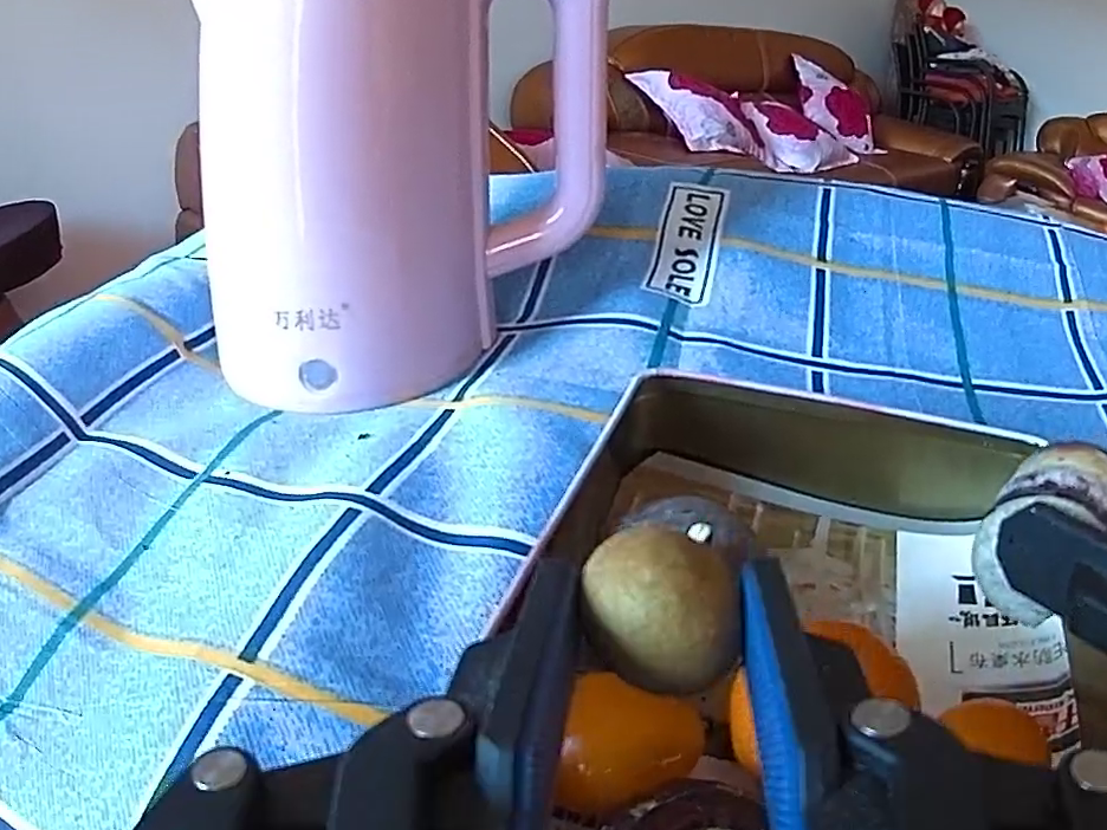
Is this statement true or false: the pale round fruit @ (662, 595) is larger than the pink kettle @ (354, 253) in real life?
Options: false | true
false
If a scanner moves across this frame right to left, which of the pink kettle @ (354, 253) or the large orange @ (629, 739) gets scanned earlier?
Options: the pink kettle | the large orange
the large orange
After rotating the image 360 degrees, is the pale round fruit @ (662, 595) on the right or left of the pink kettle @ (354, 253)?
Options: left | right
right
